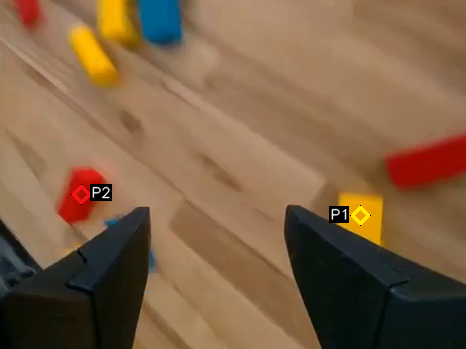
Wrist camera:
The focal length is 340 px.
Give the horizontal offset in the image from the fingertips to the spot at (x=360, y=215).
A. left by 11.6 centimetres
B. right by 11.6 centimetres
B

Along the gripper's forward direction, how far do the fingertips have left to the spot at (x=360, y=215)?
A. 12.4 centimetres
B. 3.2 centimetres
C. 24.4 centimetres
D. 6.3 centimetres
A

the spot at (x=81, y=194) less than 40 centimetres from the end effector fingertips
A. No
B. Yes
B

